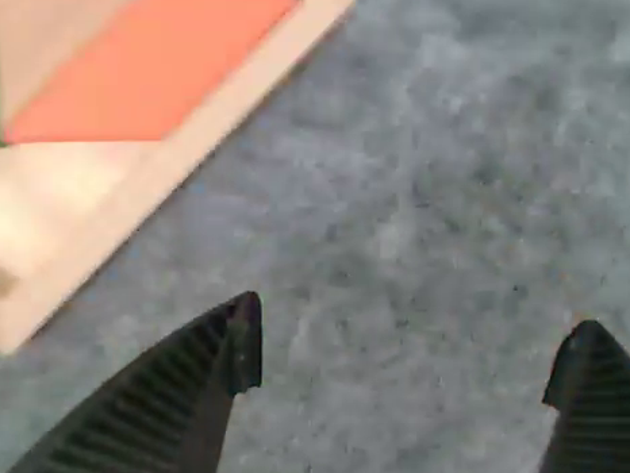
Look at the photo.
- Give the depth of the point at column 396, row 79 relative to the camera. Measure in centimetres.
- 16.2 centimetres
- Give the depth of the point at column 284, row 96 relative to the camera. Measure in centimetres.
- 15.6 centimetres
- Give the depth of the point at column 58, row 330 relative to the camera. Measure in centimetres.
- 15.2 centimetres
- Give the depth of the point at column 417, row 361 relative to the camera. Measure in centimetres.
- 17.7 centimetres
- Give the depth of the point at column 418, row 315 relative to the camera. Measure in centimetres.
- 17.5 centimetres
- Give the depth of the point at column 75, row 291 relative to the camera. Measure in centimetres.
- 15.1 centimetres
